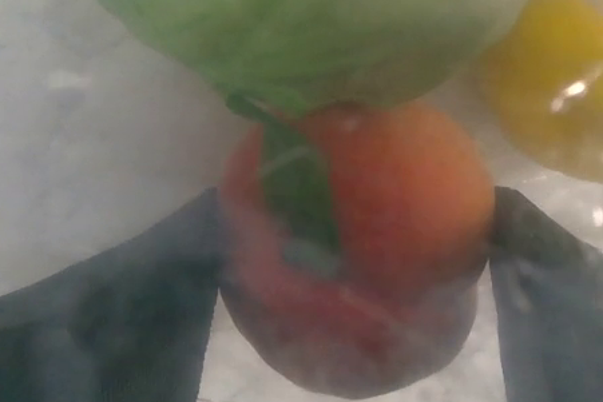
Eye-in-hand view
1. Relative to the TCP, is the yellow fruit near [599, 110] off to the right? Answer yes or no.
Yes.
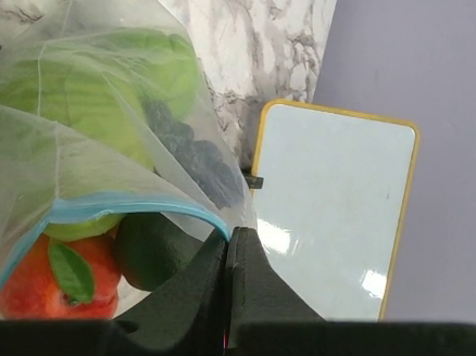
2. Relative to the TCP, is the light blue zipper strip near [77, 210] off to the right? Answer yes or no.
No.
